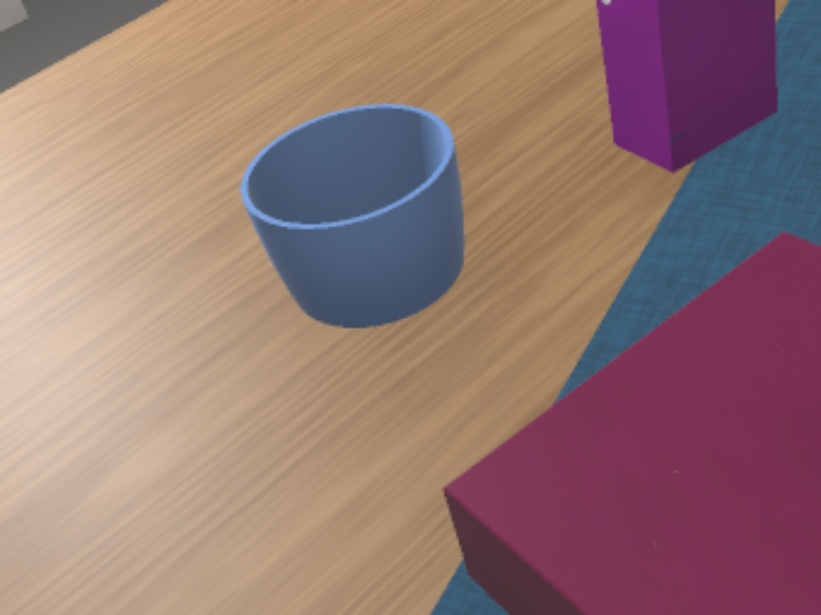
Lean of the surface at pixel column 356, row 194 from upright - 9 degrees
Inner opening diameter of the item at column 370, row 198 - 6.4 cm
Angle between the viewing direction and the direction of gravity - 51 degrees
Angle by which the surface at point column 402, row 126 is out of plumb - 2 degrees
